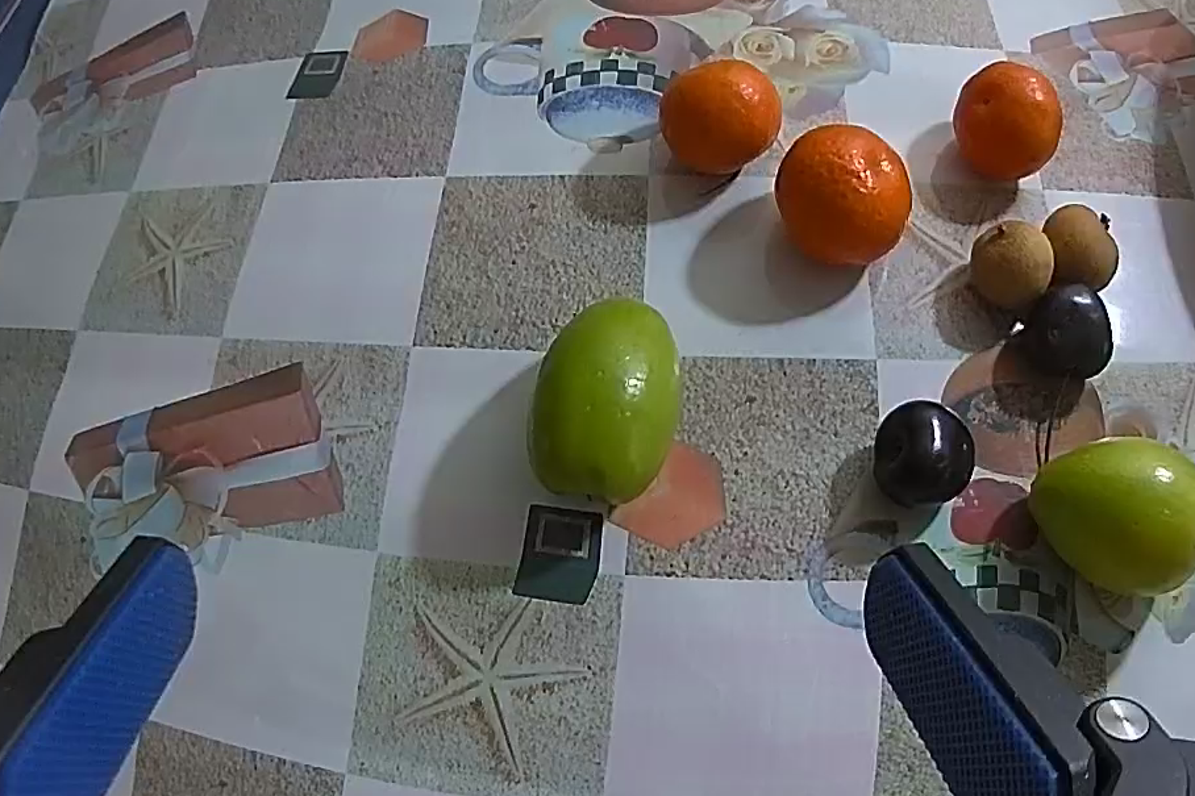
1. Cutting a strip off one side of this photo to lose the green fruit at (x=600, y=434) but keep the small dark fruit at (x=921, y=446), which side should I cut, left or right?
left
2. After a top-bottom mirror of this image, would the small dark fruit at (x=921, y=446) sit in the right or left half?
right
